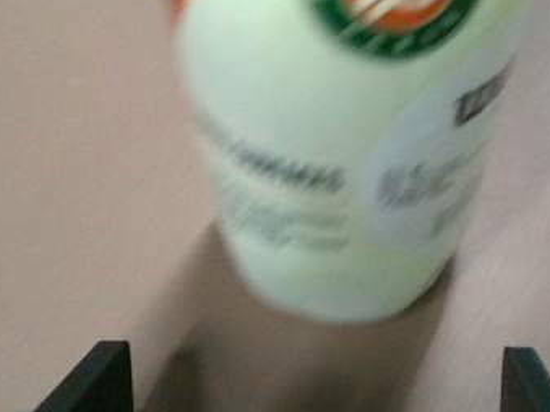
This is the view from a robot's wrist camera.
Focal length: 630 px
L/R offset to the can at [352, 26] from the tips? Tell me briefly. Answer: Close to 1.0 cm right.
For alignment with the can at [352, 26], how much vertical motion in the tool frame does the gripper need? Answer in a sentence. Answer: It's 8.6 cm up.
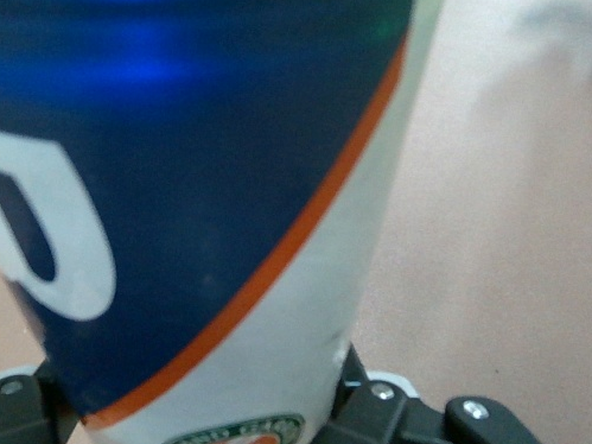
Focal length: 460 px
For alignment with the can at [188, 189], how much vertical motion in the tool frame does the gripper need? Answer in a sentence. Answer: It's 7.1 cm up.
